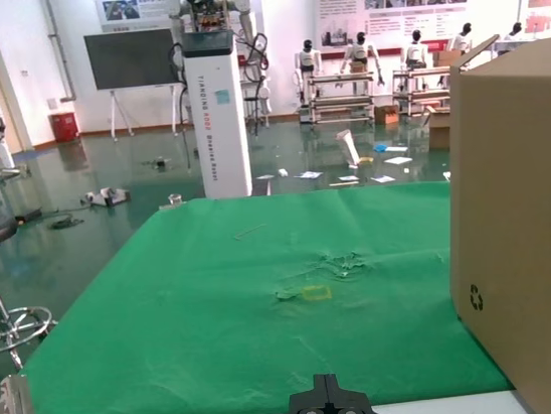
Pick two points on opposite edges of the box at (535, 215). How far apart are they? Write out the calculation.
True size ≈ 29.2 cm
Opposite edges: (535, 42), (535, 411)
Size in the image = 411 - 42 = 369 px
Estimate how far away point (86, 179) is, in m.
4.149
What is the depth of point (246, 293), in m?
0.529
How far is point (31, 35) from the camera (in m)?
5.138
